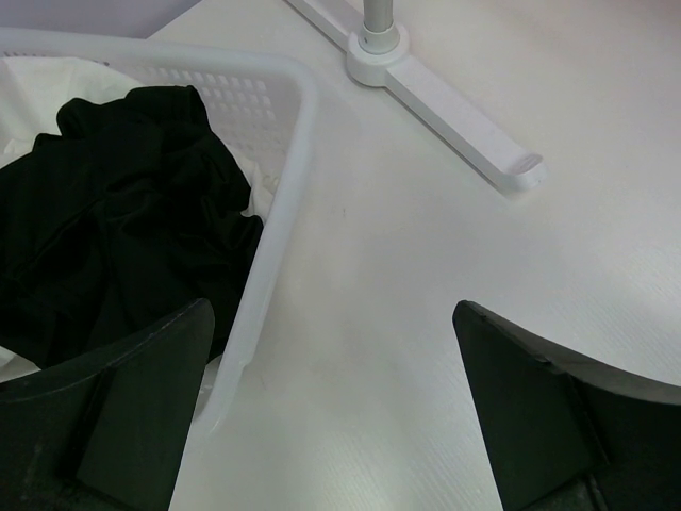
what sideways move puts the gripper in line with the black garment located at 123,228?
5 inches left.
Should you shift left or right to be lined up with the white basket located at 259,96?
Left.
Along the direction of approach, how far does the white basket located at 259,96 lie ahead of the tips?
Roughly 8 inches.
